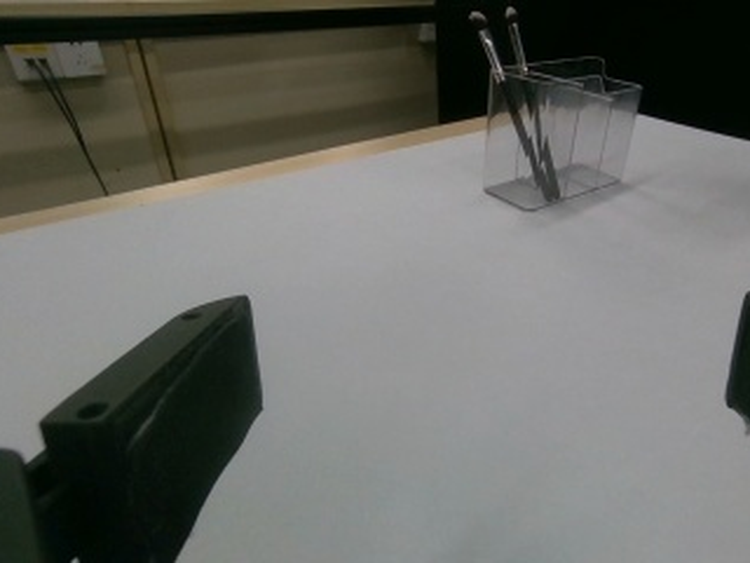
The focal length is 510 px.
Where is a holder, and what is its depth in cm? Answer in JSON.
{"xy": [561, 109], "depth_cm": 37.4}
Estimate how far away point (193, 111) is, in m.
1.360
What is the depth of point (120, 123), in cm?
126.4
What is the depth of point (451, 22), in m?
1.334
